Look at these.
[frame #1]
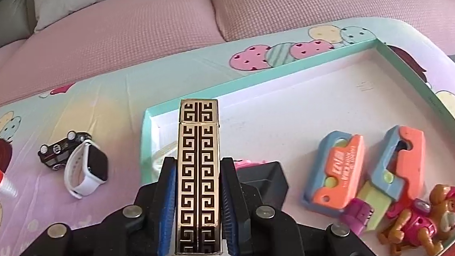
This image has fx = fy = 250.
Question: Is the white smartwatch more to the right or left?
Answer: left

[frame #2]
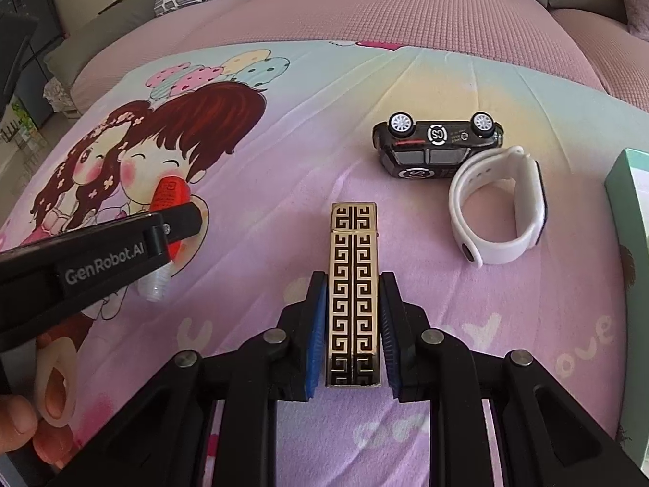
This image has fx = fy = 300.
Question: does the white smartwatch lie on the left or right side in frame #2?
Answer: right

